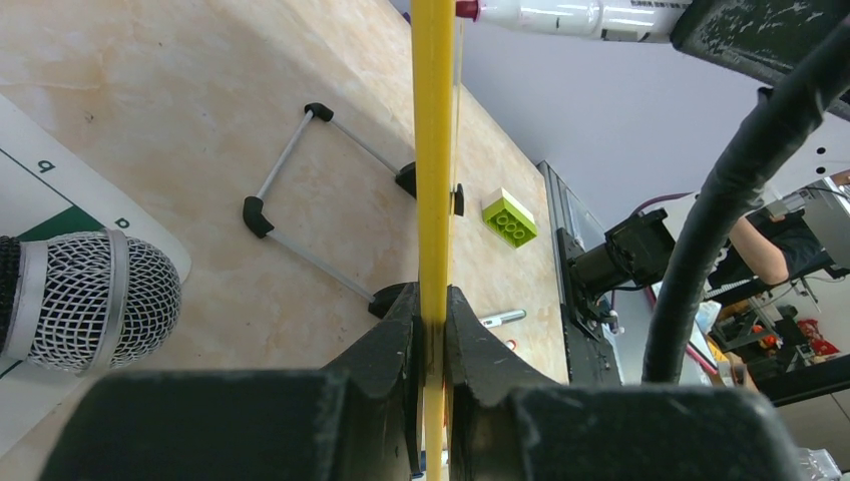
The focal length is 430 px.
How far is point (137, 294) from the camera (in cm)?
14.4
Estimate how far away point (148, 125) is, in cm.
23.9
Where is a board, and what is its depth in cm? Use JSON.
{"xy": [60, 200], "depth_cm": 18.6}
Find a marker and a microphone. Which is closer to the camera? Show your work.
Marker: pixel (614, 20), depth ≈ 10.1 cm
Microphone: pixel (89, 283), depth ≈ 13.5 cm
Comparison: 10.1 < 13.5
Closer: marker
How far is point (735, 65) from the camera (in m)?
0.11
